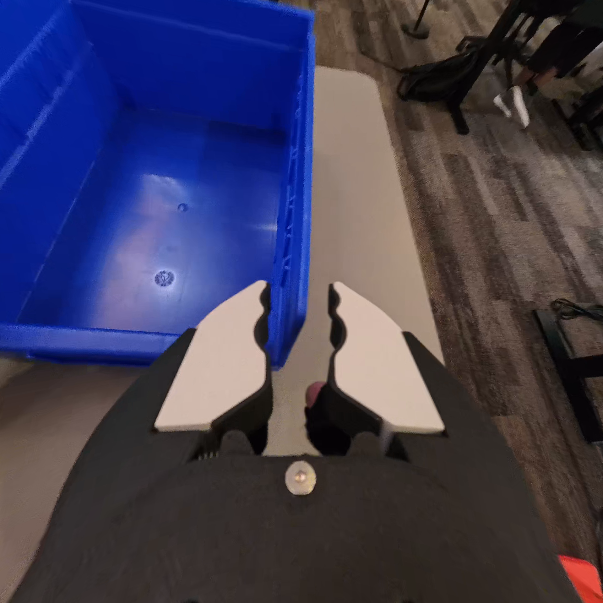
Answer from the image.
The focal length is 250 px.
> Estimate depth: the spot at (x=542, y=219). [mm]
1477 mm
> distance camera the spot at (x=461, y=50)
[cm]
210.5 cm
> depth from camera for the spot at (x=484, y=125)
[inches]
69.5 in
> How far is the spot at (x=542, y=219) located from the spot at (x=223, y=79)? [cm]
193.9 cm
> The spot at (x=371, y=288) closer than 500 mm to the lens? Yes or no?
yes
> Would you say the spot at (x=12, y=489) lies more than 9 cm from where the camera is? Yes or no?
yes
